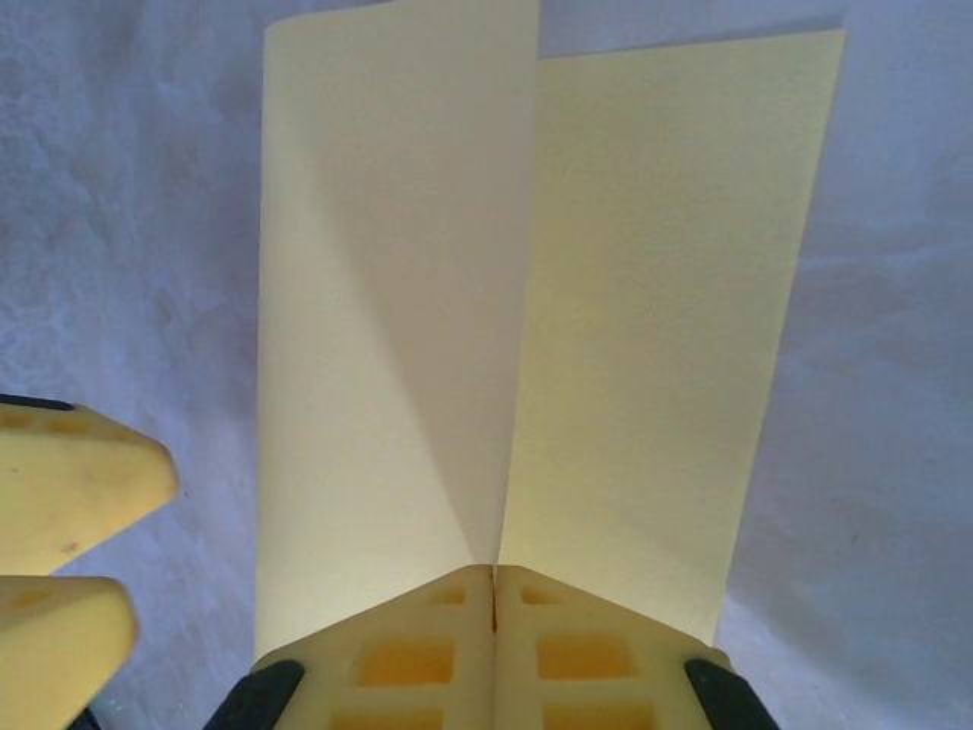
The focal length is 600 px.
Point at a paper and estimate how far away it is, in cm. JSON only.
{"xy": [677, 152], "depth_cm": 9.2}
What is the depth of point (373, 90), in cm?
13.2
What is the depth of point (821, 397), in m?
0.084
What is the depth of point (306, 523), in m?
0.172
